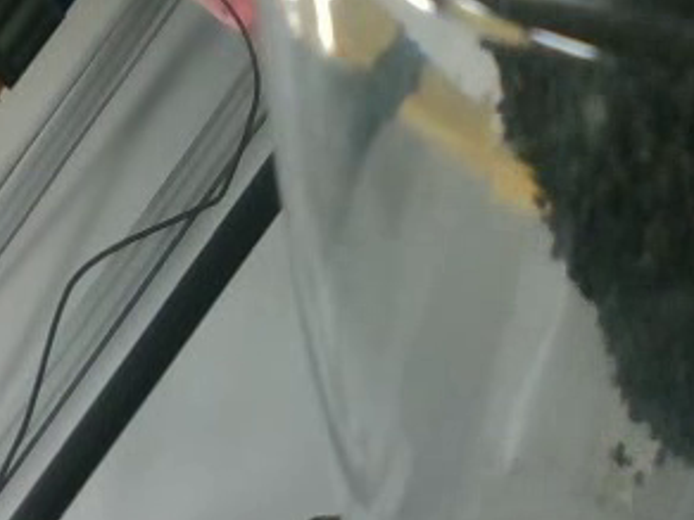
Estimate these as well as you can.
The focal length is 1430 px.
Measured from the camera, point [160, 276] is 218 cm away.
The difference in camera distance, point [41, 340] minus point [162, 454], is 67 cm.
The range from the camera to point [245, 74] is 241 cm.
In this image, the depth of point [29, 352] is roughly 243 cm.
